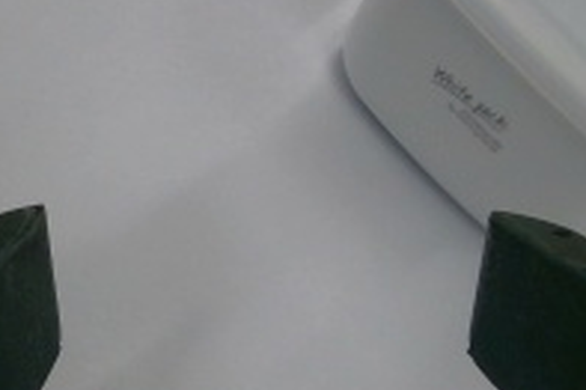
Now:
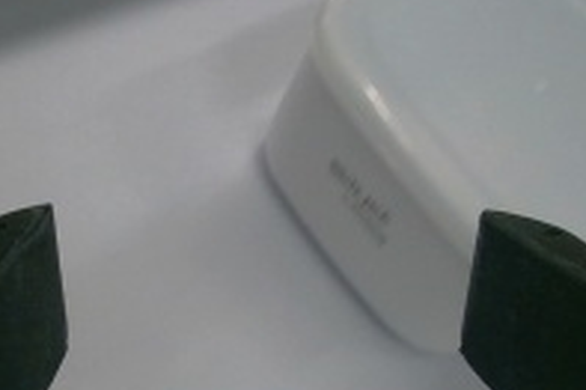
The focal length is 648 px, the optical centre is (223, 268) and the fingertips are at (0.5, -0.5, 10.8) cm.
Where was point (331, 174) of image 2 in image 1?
[435, 82]
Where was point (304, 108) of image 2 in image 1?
[392, 9]
